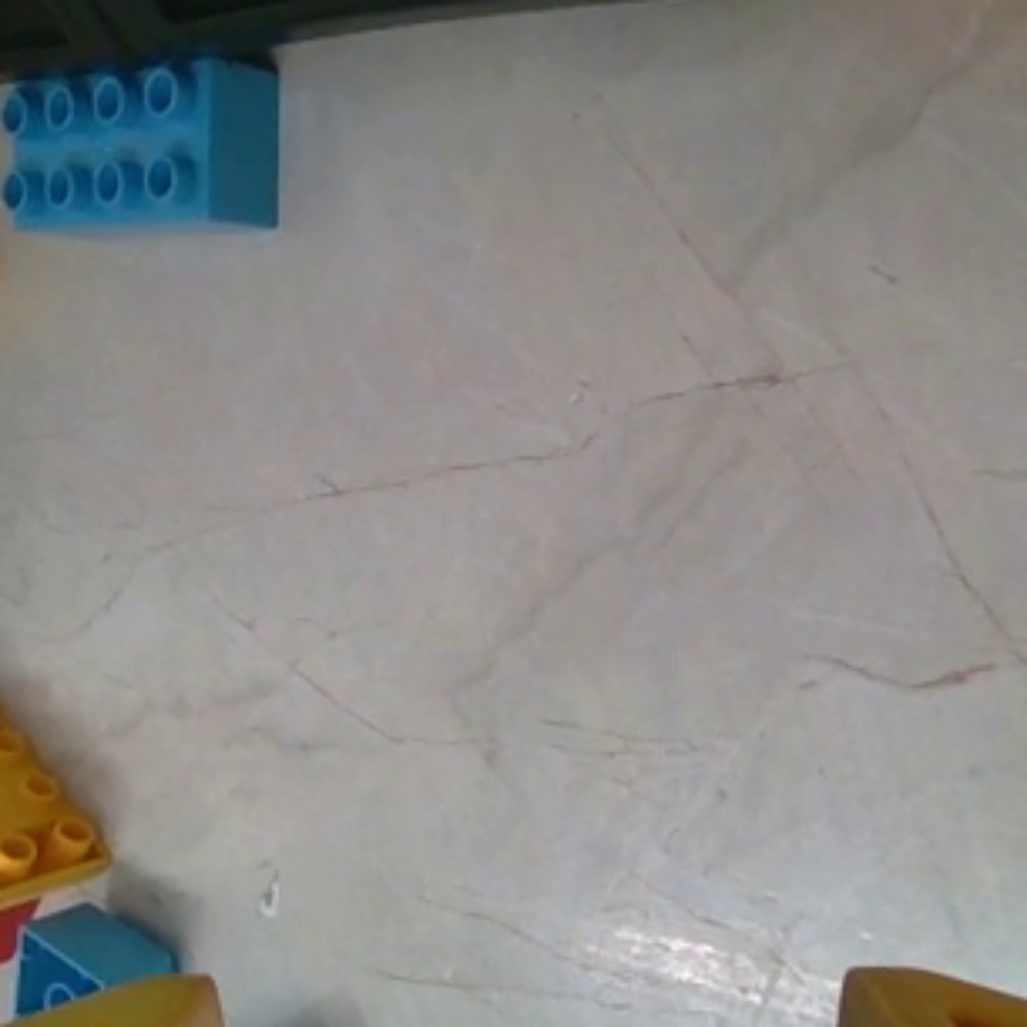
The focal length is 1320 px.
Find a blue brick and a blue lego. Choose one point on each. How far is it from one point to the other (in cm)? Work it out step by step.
Blue brick: pixel (75, 954), depth ≈ 29.5 cm
Blue lego: pixel (172, 142), depth ≈ 25.9 cm
Difference across the image ≈ 17.4 cm
Depth difference = 29.5 − 25.9 = 3.6 cm
Straight-line distance = √(difference across the image² + depth difference²) = √(17.4² + 3.6²) = 17.8 cm
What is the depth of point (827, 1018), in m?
0.213
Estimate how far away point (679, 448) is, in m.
0.221
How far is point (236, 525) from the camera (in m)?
0.285
